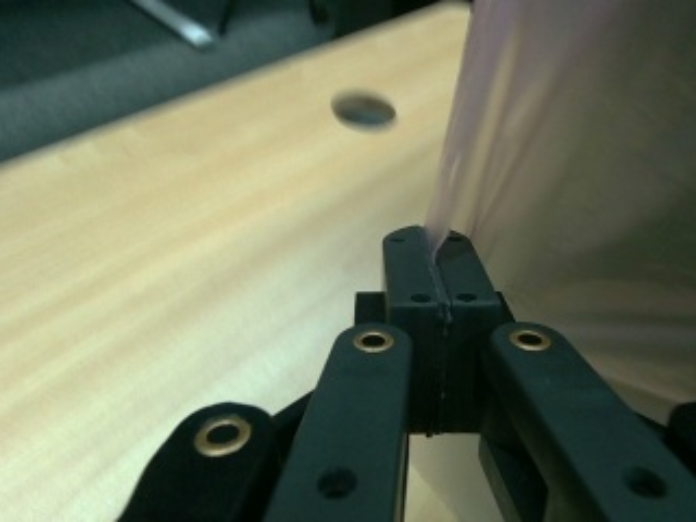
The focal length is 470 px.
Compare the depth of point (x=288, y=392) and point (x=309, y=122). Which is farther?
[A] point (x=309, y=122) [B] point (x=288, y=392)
A
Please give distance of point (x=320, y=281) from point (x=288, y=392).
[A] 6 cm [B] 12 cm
A
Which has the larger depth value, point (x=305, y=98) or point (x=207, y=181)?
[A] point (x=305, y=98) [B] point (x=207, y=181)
A
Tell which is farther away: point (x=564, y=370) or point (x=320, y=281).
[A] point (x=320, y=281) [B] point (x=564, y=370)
A
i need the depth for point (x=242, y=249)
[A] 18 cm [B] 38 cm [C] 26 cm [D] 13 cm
C
